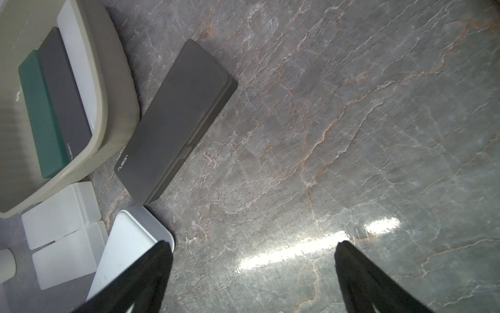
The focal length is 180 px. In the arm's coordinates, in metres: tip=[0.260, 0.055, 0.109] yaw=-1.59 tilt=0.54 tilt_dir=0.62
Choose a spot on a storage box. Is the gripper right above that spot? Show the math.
Storage box: at (108, 89)
Where the gripper would land: (283, 200)
Gap right in the picture ≈ -0.199 m
Gap up in the picture ≈ 0.115 m
Picture right, in the arm's axes = (cos(yaw), sin(yaw)) = (cos(-1.59), sin(-1.59)) = (-0.019, -1.000)
Picture up, in the arm's axes = (-sin(yaw), cos(yaw)) = (1.000, -0.019)
Move = gap right * picture right + gap up * picture up = -0.199 * (-0.019, -1.000) + 0.115 * (1.000, -0.019) = (0.119, 0.197) m
Goal = tip + move = (0.260, 0.055) + (0.119, 0.197) = (0.379, 0.252) m
Length of the move = sqrt(0.119^2 + 0.197^2) = 0.230 m
Lined up (within 0.02 m)? 0.230 >= 0.02, so no
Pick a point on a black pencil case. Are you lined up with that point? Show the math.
Black pencil case: at (179, 119)
Where the gripper would land: (283, 200)
Gap right in the picture ≈ -0.115 m
Gap up in the picture ≈ 0.082 m
Picture right, in the arm's axes = (cos(yaw), sin(yaw)) = (cos(-1.59), sin(-1.59)) = (-0.019, -1.000)
Picture up, in the arm's axes = (-sin(yaw), cos(yaw)) = (1.000, -0.019)
Move = gap right * picture right + gap up * picture up = -0.115 * (-0.019, -1.000) + 0.082 * (1.000, -0.019) = (0.084, 0.113) m
Goal = tip + move = (0.260, 0.055) + (0.084, 0.113) = (0.344, 0.168) m
Length of the move = sqrt(0.084^2 + 0.113^2) = 0.141 m
Lined up (within 0.02 m)? 0.141 >= 0.02, so no
